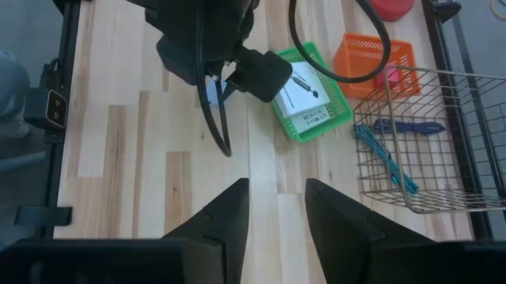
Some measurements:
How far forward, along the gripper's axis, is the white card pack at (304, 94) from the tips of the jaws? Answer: I'd say 31.4 cm.
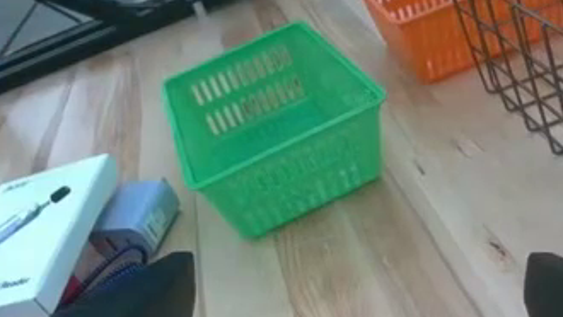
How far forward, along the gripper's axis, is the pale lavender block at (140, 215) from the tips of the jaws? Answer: I'd say 20.4 cm.
